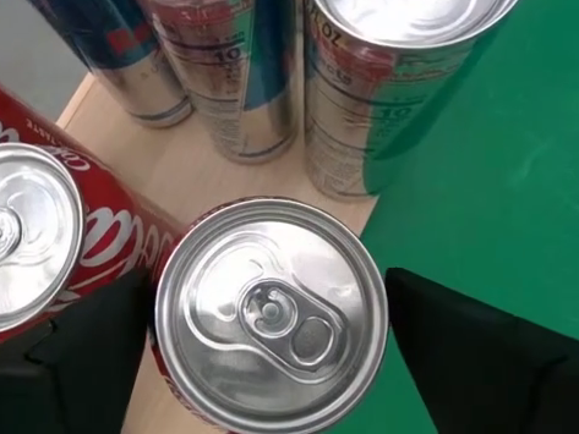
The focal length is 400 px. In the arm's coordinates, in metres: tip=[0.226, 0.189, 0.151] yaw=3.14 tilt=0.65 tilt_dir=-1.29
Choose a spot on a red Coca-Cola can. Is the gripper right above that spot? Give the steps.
Red Coca-Cola can: at (34, 228)
Spot straight below the gripper: (269, 287)
Gap right in the image ≈ -0.056 m
Gap up in the image ≈ 0.014 m
Image right, in the arm's axes = (cos(yaw), sin(yaw)) = (cos(3.14), sin(3.14)) = (-1.000, 0.002)
Image up, in the arm's axes = (-sin(yaw), cos(yaw)) = (-0.002, -1.000)
Move = gap right * image right + gap up * image up = -0.056 * (-1.000, 0.002) + 0.014 * (-0.002, -1.000) = (0.056, -0.014) m
Goal = tip + move = (0.226, 0.189) + (0.056, -0.014) = (0.282, 0.175) m
Length of the move = sqrt(0.056^2 + (-0.014)^2) = 0.058 m
Lined up (within 0.02 m)? 0.058 >= 0.02, so no
